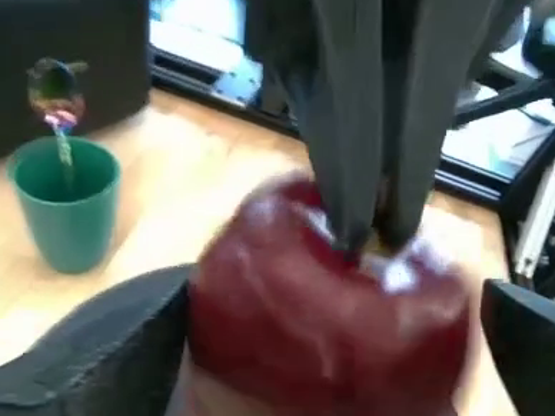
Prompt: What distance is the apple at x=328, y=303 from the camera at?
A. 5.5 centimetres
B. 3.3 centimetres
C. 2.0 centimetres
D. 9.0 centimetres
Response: D

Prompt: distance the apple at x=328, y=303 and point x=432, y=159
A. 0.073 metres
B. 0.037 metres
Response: B

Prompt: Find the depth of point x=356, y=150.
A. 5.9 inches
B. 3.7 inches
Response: B

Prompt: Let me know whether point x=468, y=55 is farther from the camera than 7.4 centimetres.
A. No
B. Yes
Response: B

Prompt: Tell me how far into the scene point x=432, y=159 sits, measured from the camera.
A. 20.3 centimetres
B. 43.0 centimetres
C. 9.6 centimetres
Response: C

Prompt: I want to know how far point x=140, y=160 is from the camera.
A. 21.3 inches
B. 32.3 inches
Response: A

